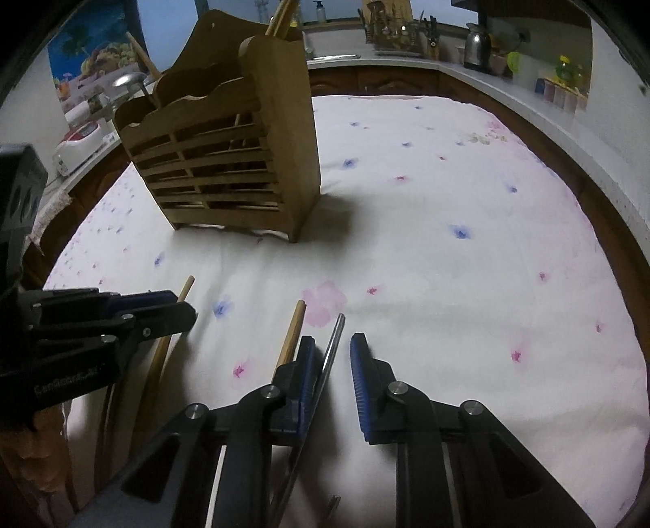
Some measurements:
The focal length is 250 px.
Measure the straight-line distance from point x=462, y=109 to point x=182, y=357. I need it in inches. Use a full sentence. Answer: From point x=462, y=109 to point x=182, y=357 it is 20.0 in.
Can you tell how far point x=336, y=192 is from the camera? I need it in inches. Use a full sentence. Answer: The distance from the camera to point x=336, y=192 is 8.0 in.
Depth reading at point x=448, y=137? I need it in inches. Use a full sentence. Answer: Point x=448, y=137 is at a depth of 10.1 in.
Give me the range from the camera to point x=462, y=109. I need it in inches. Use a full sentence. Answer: The camera is separated from point x=462, y=109 by 12.5 in.
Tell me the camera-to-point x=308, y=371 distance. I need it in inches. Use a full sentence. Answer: From the lens, point x=308, y=371 is about 3.5 in away.
